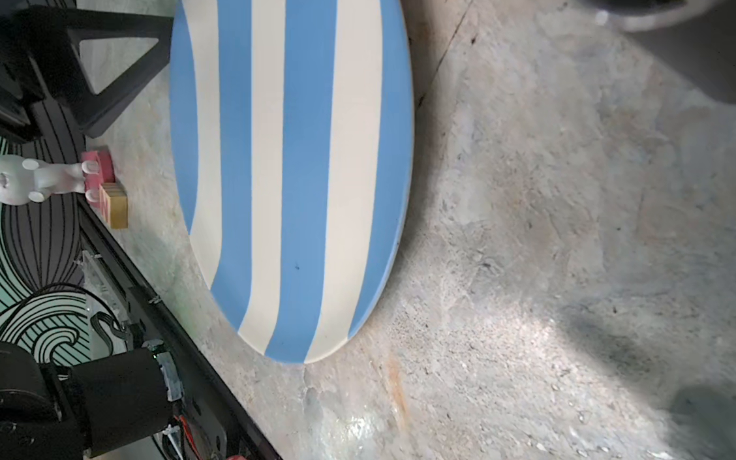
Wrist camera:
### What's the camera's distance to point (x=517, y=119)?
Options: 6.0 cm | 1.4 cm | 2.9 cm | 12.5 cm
12.5 cm

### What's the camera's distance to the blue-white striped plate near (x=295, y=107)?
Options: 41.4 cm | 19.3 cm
19.3 cm

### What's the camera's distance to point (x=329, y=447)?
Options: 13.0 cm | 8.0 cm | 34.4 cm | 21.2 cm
21.2 cm

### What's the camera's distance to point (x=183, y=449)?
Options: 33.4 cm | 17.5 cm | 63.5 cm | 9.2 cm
33.4 cm

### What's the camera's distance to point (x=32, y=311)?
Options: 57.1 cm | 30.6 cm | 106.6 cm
57.1 cm

